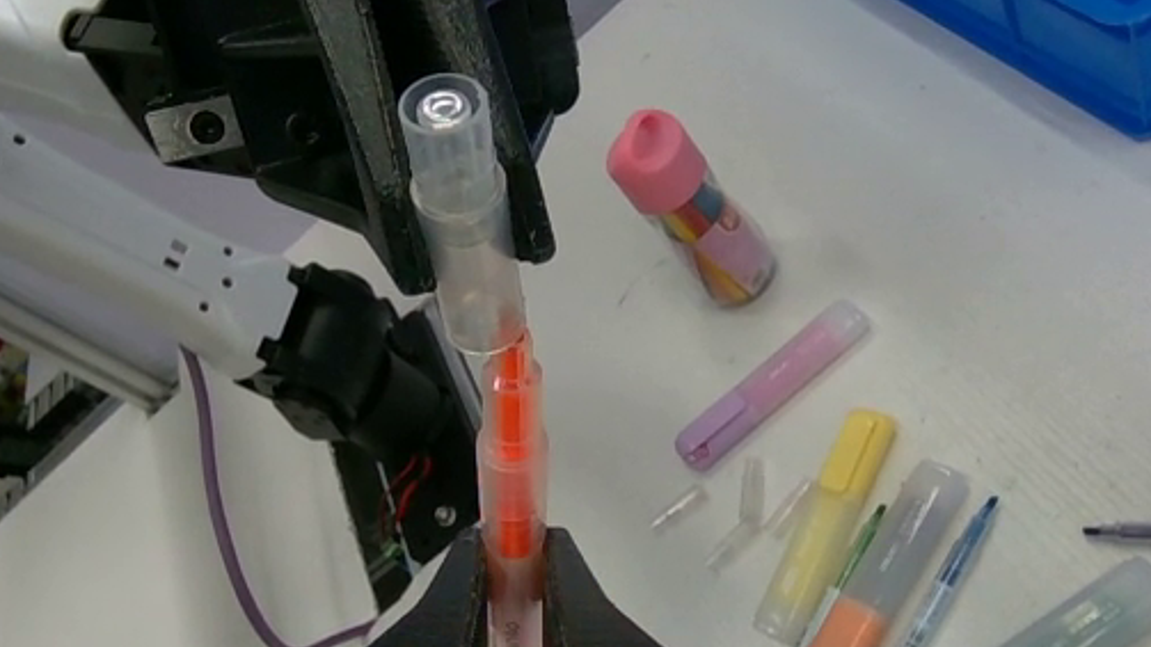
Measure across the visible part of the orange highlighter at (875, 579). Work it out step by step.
Physical size ≈ 2.4 cm
Opposite edges: (856, 568), (907, 598)
Size in the image = √((907 − 856)² + (598 − 568)²) = 59 px
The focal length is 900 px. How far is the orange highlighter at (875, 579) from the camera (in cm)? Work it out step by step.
Distance = focal length × physical size ÷ size in the image = 900 × 2.4 ÷ 59 = 36.6 cm
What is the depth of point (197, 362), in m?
0.839
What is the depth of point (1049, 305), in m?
0.412
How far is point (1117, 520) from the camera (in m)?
0.358
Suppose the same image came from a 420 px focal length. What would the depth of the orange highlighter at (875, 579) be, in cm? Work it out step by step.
Distance = focal length × physical size ÷ size in the image = 420 × 2.4 ÷ 59 = 17.1 cm
